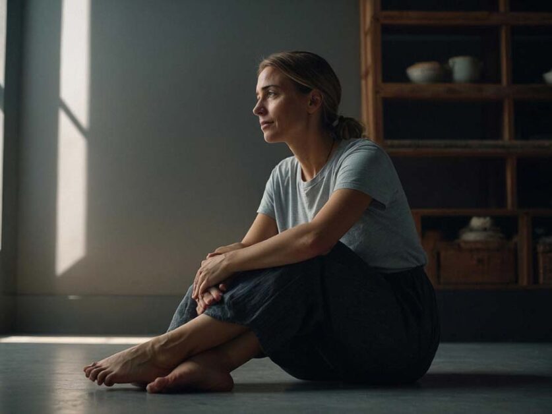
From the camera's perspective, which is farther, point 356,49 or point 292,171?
point 356,49

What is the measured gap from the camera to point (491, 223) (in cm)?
374

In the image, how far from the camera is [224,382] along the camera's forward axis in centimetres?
171

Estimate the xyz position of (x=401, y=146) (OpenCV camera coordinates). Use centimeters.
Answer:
(65, -31, 373)

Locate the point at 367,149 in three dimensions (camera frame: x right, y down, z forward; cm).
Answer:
(23, -14, 183)

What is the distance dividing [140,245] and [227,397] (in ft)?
8.67

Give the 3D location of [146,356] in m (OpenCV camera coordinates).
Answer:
(-0.30, 0.34, 1.67)

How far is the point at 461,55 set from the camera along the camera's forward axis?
4.14 meters

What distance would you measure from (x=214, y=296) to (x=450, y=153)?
2364 millimetres

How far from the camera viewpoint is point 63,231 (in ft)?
13.7

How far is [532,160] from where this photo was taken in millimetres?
3918

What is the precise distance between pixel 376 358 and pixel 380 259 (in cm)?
25

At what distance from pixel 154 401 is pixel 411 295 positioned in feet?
2.24

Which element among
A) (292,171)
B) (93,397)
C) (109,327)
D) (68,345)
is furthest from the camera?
(109,327)

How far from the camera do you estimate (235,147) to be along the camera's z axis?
4223 millimetres

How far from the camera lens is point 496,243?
145 inches

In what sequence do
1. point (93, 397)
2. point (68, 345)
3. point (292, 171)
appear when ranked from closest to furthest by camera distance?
point (93, 397)
point (292, 171)
point (68, 345)

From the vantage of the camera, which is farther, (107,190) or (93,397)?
(107,190)

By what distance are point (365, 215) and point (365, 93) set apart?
93.3 inches

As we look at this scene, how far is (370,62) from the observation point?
3859 mm

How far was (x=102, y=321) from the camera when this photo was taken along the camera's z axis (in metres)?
4.10

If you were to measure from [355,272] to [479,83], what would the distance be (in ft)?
8.17

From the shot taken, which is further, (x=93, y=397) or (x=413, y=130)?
(x=413, y=130)
